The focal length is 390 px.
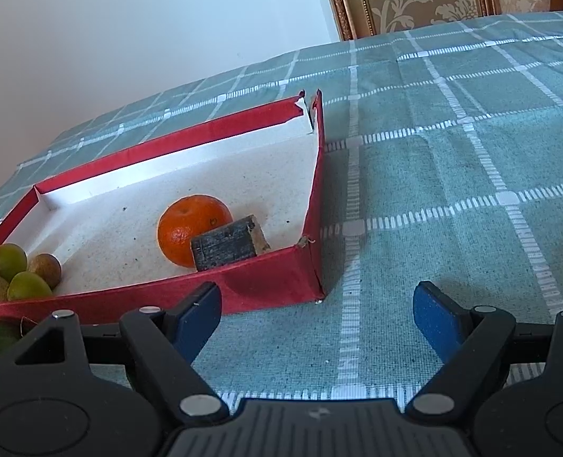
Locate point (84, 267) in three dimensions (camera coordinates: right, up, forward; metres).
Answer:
(-0.148, -0.031, 0.273)

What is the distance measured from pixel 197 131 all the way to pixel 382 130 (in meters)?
0.158

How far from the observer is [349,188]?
24.9 cm

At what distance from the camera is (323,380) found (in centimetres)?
14.8

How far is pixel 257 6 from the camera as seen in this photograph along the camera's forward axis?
31.52 inches

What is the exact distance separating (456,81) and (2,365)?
1.285 ft

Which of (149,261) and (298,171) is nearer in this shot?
(149,261)

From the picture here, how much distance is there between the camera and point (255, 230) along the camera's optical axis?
194 mm

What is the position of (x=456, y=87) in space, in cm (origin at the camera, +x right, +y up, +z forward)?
(16.1, 12.9, 32.5)

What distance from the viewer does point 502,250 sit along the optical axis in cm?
16.6

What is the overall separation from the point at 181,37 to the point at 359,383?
0.883 metres

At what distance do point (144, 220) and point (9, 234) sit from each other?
0.171 meters

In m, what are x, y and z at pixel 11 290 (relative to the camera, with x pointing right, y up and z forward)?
(-0.183, -0.045, 0.221)

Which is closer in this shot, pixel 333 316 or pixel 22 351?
pixel 22 351

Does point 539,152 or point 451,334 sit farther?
point 539,152

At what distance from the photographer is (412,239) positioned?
19.4 cm

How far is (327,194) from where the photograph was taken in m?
0.253

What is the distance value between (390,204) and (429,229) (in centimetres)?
3.3

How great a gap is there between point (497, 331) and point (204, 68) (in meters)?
0.916

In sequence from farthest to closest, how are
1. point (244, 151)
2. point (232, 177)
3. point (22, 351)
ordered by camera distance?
point (244, 151), point (232, 177), point (22, 351)

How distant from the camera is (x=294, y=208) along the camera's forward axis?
248 millimetres

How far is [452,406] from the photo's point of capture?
0.055 metres

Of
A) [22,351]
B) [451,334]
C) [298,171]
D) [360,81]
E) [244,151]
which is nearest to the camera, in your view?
[22,351]
